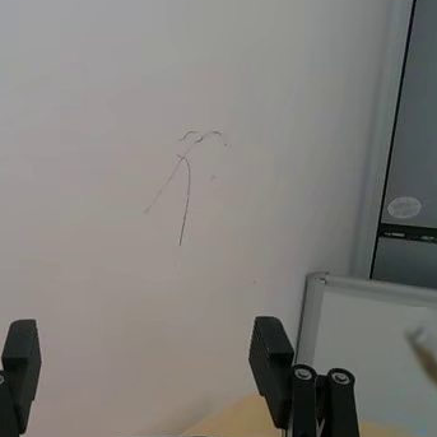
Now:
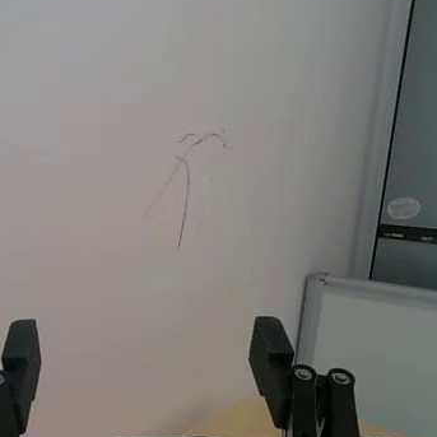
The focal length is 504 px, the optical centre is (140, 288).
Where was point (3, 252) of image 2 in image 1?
[3, 250]
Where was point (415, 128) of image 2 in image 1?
[416, 127]
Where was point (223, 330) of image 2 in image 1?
[224, 329]
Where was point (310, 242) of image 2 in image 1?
[310, 241]
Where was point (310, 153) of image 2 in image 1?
[311, 152]
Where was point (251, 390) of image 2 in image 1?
[251, 390]
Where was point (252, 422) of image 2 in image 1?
[253, 421]
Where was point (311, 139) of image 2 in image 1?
[312, 138]
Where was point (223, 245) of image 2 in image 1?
[224, 243]
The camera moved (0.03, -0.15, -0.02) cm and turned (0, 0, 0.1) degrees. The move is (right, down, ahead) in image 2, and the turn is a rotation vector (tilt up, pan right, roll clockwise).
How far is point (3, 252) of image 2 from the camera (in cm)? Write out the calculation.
Same point in image 1: (3, 250)
Lens distortion: small
Without the rotation = (3, 250) rotated by (0, 0, -0.1) degrees = (3, 250)
Shift in y = 250 - 252 = -2 px, too small to triangulate
Estimated depth ≈ 43.3 cm
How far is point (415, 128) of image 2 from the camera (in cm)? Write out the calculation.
Same point in image 1: (416, 127)
Lens distortion: too large to triangulate
Estimated depth ≈ 114.3 cm
